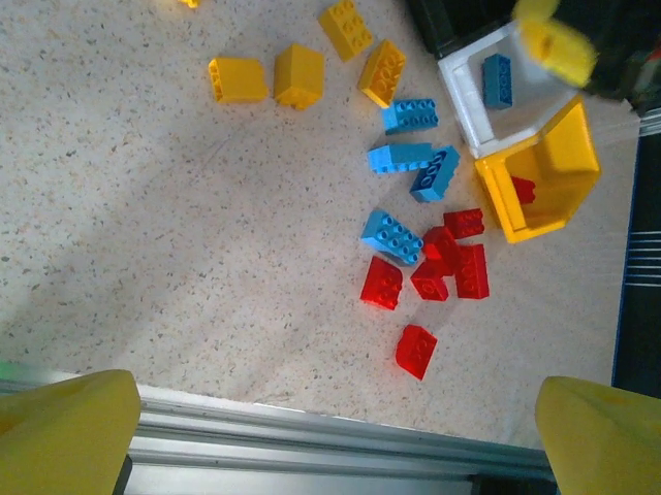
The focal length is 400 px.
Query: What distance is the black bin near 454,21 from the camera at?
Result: 436 millimeters
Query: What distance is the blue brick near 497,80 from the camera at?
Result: 508 millimeters
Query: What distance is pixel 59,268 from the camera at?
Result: 258 millimeters
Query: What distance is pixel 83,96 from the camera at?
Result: 268 millimeters
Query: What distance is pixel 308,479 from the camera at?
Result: 361 millimeters
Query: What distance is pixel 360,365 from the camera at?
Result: 398 millimeters
